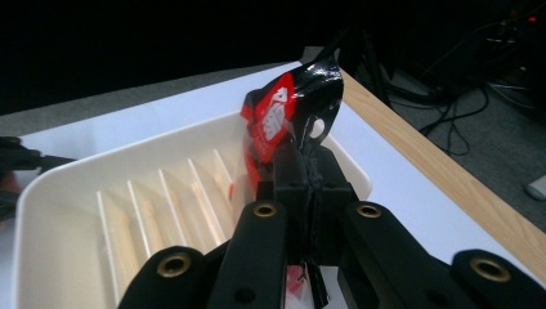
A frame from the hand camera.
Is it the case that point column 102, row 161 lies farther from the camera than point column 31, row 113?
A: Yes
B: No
B

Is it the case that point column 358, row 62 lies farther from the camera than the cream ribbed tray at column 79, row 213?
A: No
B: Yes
B

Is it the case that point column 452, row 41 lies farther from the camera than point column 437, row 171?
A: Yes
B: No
A

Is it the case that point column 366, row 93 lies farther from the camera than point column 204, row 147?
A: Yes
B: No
A

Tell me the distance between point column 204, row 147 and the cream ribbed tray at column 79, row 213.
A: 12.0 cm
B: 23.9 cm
A

